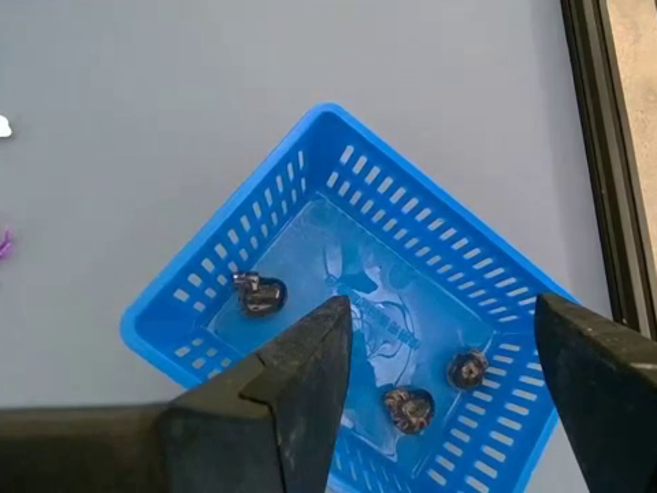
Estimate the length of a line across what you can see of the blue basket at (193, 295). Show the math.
Physical span ~ 15.1 cm
Edge pixels: (217, 211), (532, 469)
Span in the image = sqrt((532 - 217)**2 + (469 - 211)**2) = 407 px
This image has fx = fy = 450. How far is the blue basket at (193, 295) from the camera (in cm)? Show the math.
Depth = focal length * physical span / span in the image = 450 * 15.1 / 407 = 16.7 cm
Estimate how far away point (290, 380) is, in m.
0.066
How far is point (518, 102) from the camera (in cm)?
27.5
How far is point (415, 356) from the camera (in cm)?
22.2
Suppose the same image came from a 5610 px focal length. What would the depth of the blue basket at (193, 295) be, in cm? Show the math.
Depth = focal length * physical span / span in the image = 5610 * 15.1 / 407 = 208.1 cm
